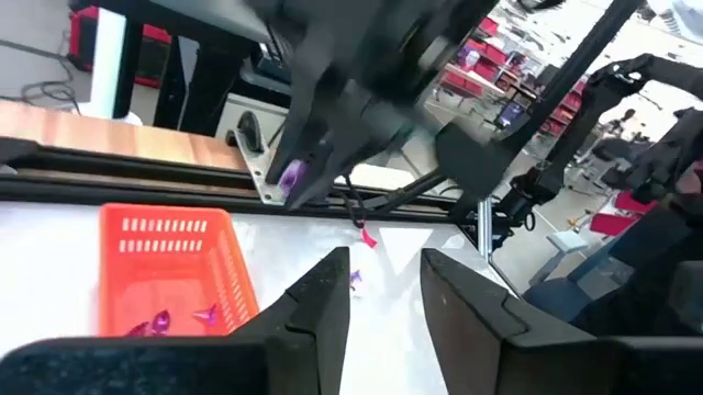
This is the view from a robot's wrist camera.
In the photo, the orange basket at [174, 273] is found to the left of the gripper.
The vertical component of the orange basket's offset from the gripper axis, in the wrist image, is 0.134 metres down.
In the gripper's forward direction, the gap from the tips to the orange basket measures 0.211 metres.
